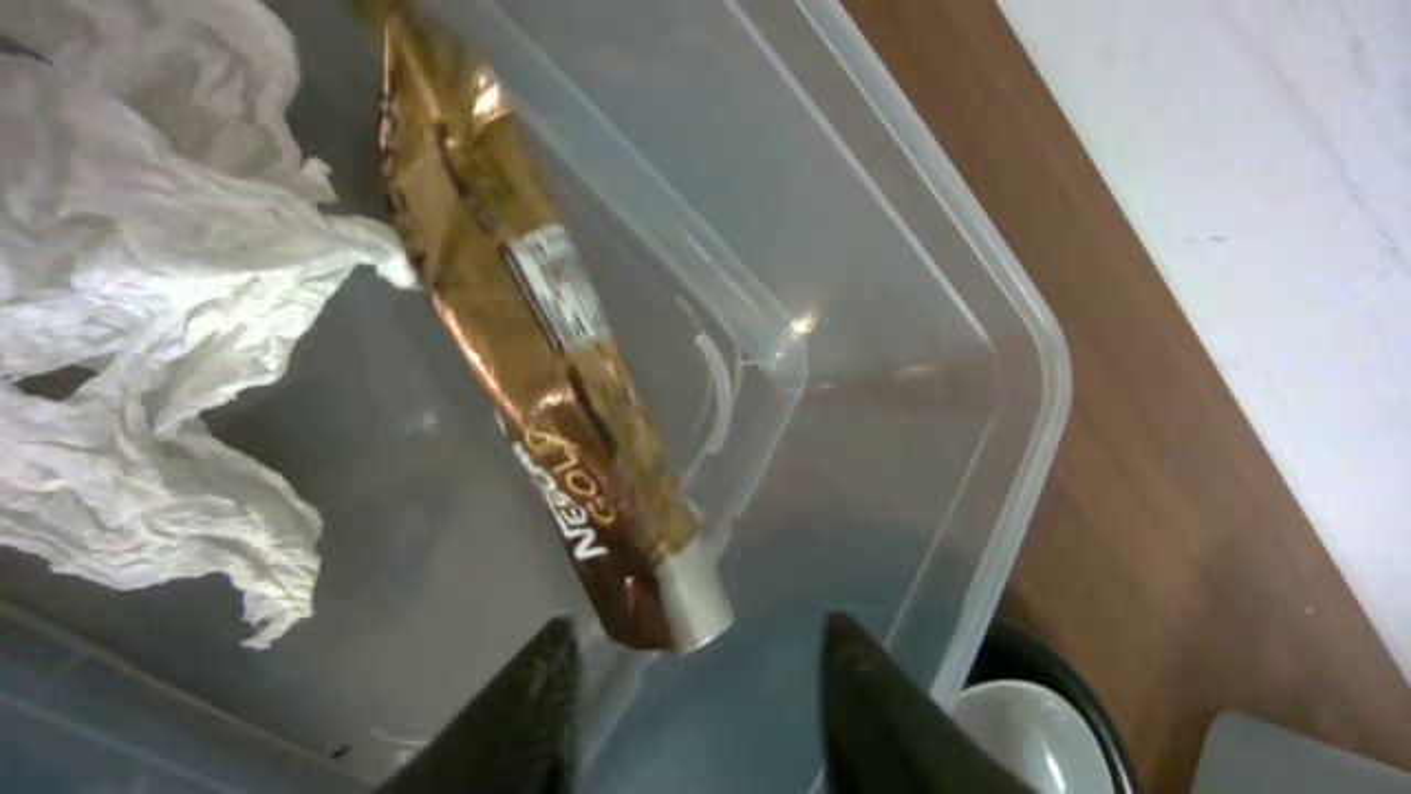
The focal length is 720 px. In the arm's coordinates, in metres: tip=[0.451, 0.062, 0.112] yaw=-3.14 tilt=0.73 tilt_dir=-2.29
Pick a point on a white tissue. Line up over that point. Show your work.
White tissue: pixel (179, 261)
Going straight down, the gripper lands at: (482, 544)
Error right in the picture ≈ -0.067 m
Error up in the picture ≈ 0.060 m
Picture right, in the arm's axes = (cos(yaw), sin(yaw)) = (cos(-3.14), sin(-3.14)) = (-1.000, -0.002)
Picture up, in the arm's axes = (-sin(yaw), cos(yaw)) = (0.002, -1.000)
Move = error right * picture right + error up * picture up = -0.067 * (-1.000, -0.002) + 0.060 * (0.002, -1.000) = (0.067, -0.060) m
New position = tip + move = (0.451, 0.062) + (0.067, -0.060) = (0.518, 0.002) m
Distance to move = sqrt(0.067^2 + (-0.060)^2) = 0.090 m
Already lined up (within 0.02 m)? 0.090 >= 0.02, so no
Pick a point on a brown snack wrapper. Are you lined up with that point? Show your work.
Brown snack wrapper: pixel (600, 464)
Going straight down, the gripper lands at: (482, 544)
Error right in the picture ≈ 0.016 m
Error up in the picture ≈ 0.023 m
Picture right, in the arm's axes = (cos(yaw), sin(yaw)) = (cos(-3.14), sin(-3.14)) = (-1.000, -0.002)
Picture up, in the arm's axes = (-sin(yaw), cos(yaw)) = (0.002, -1.000)
Move = error right * picture right + error up * picture up = 0.016 * (-1.000, -0.002) + 0.023 * (0.002, -1.000) = (-0.016, -0.023) m
New position = tip + move = (0.451, 0.062) + (-0.016, -0.023) = (0.435, 0.039) m
Distance to move = sqrt((-0.016)^2 + (-0.023)^2) = 0.028 m
Lined up (within 0.02 m)? 0.028 >= 0.02, so no
